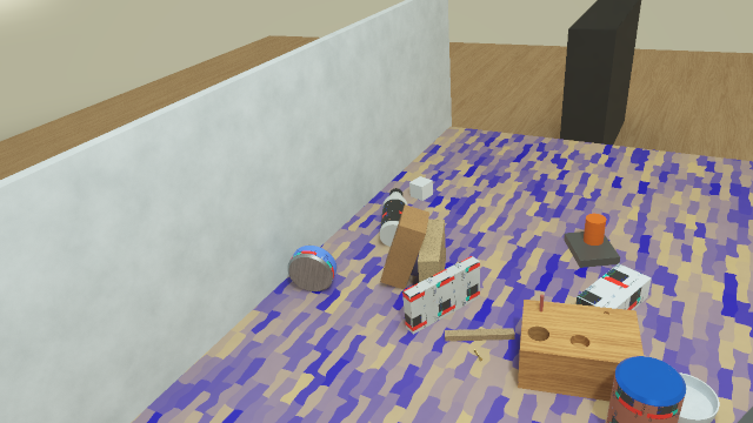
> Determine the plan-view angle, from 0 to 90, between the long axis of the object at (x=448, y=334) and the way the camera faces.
83 deg
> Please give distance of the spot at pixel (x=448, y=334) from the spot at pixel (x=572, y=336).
19 centimetres
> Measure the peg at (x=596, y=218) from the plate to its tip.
5 centimetres
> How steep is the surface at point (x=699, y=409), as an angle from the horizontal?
0 deg
